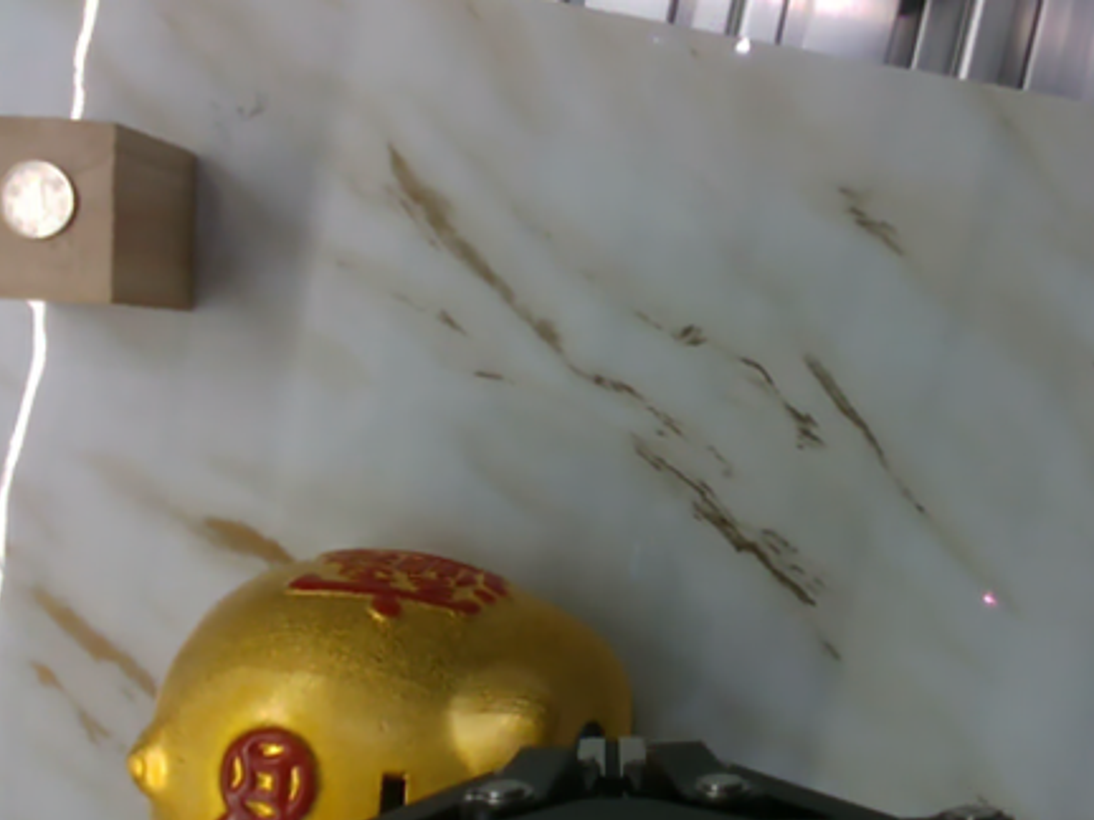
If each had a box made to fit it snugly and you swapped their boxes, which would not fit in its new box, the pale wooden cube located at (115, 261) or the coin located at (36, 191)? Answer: the pale wooden cube
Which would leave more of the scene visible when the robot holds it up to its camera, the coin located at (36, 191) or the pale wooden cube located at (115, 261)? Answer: the coin
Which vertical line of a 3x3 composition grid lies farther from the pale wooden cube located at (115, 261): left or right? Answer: right
